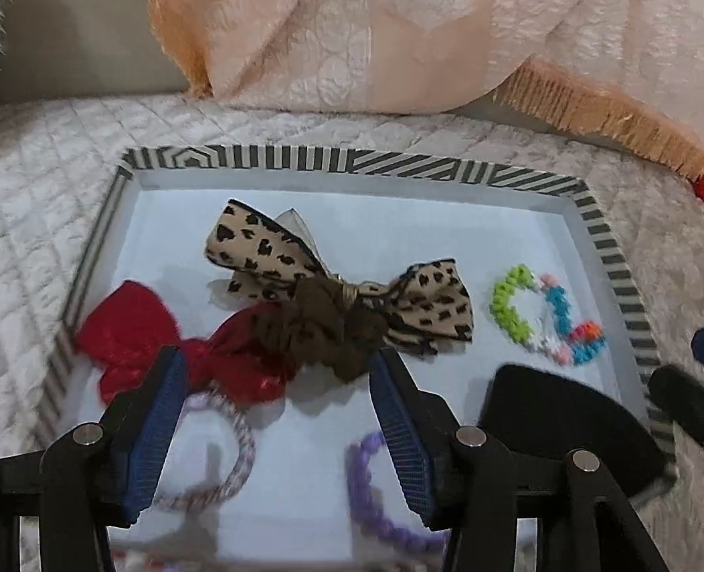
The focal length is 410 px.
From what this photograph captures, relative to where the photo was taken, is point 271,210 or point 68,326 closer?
point 68,326

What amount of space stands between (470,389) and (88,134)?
357mm

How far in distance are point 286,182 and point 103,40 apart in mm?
263

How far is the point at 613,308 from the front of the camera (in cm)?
24.2

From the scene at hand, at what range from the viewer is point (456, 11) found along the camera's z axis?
259 mm

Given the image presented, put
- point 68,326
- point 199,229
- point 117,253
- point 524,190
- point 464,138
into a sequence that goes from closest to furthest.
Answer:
point 68,326 < point 117,253 < point 199,229 < point 524,190 < point 464,138

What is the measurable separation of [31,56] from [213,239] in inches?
14.21

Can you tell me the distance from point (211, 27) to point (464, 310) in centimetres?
28.0

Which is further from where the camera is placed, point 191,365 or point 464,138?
point 464,138

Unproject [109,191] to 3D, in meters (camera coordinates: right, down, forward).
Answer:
(-0.139, -0.055, 0.205)

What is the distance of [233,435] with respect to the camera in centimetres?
18.0

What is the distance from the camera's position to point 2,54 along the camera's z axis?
269 millimetres

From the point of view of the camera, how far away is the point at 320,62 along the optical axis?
302 mm

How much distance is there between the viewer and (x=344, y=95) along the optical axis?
31.4 centimetres

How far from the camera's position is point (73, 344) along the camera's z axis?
0.167 meters

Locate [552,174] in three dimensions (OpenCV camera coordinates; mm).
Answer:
(149, -77, 269)

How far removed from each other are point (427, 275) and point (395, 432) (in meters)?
0.119

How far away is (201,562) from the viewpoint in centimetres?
14.6

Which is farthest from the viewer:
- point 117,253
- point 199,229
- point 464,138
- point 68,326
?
point 464,138

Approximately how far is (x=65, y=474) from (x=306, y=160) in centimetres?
22.5

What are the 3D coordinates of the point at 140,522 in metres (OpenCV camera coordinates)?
(-0.091, 0.112, 0.149)

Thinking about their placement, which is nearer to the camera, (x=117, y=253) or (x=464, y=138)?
(x=117, y=253)

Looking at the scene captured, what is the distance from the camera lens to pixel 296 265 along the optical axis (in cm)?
19.5
